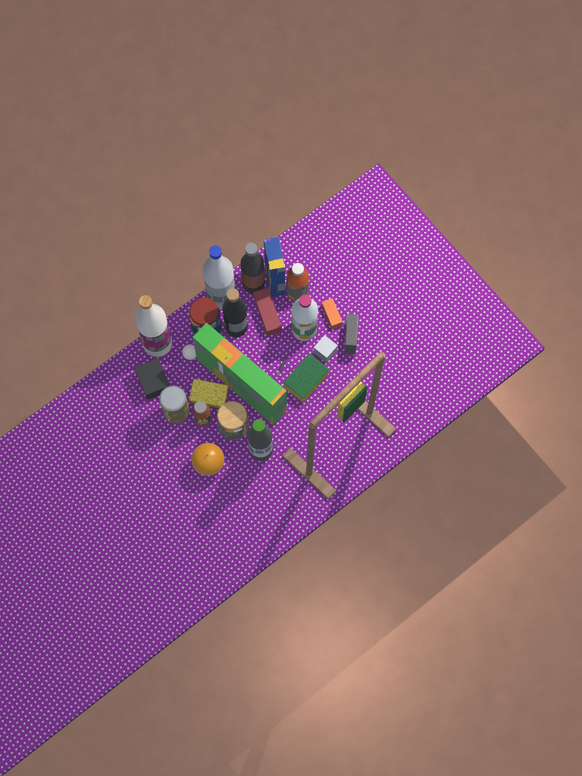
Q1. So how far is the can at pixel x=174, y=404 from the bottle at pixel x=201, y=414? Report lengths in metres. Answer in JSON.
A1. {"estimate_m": 0.07}

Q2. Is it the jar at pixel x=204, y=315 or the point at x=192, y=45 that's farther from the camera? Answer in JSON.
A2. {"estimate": "point at x=192, y=45"}

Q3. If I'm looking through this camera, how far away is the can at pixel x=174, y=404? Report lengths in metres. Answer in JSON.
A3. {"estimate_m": 3.18}

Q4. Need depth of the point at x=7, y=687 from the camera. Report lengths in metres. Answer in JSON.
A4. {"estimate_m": 3.09}

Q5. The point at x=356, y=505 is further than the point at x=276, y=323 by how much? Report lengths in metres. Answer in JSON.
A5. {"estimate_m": 0.56}

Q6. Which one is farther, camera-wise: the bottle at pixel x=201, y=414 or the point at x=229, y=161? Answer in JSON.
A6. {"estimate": "point at x=229, y=161"}

